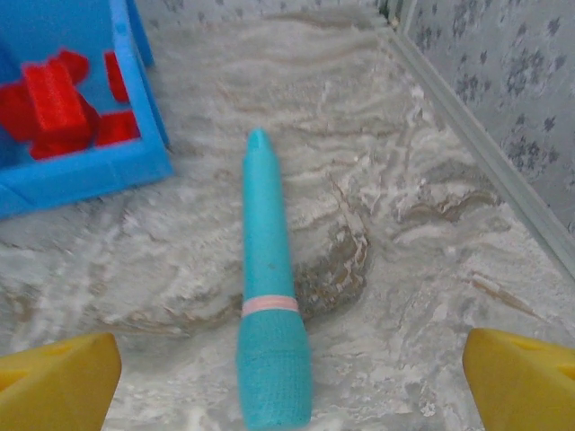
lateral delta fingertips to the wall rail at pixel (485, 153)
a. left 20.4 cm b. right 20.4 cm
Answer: b. right 20.4 cm
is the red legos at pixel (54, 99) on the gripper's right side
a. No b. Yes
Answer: a. No
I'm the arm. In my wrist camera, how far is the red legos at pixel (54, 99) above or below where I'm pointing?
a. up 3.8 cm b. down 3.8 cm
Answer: a. up 3.8 cm
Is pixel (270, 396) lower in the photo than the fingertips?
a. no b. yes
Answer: b. yes
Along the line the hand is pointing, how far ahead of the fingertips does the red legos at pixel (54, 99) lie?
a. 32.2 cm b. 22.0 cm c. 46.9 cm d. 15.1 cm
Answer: b. 22.0 cm
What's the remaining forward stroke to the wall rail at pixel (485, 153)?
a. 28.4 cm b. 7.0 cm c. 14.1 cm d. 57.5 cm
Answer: a. 28.4 cm
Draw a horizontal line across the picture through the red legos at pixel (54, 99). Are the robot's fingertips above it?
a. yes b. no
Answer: b. no
